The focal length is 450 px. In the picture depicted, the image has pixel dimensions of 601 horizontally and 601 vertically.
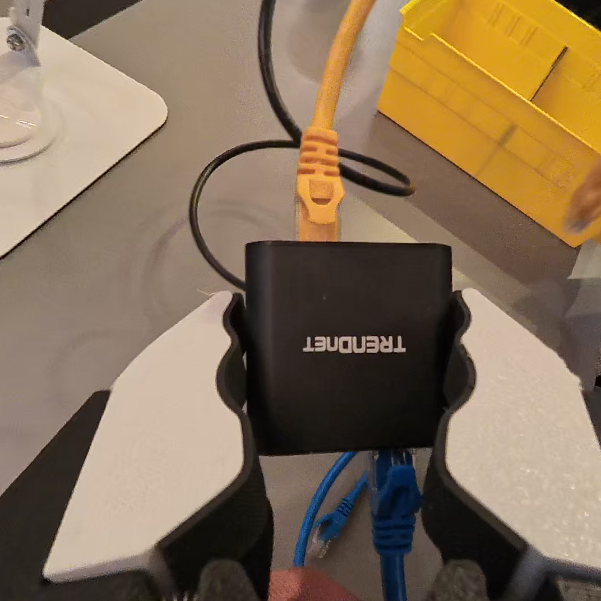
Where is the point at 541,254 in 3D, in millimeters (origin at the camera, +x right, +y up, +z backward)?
(254, 47, -451)

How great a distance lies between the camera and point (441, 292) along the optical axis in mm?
111

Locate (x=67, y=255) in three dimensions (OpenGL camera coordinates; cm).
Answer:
(-16.1, 3.0, -34.2)

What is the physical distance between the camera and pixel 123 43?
465 mm

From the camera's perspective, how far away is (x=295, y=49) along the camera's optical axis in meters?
0.525

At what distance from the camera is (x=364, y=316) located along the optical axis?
10.9cm

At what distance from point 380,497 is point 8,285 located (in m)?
0.303

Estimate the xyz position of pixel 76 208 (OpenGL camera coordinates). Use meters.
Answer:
(-0.163, 0.066, -0.363)

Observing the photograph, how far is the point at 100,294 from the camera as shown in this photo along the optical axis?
33.2 centimetres

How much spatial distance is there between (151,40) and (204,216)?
0.704 feet

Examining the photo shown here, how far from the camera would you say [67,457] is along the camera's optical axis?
0.257ft

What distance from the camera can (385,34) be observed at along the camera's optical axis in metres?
0.585

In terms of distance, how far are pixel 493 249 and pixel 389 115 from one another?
0.185 meters

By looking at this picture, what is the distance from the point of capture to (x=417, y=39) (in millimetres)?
418

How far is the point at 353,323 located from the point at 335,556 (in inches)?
8.92

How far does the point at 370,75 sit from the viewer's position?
53.3cm
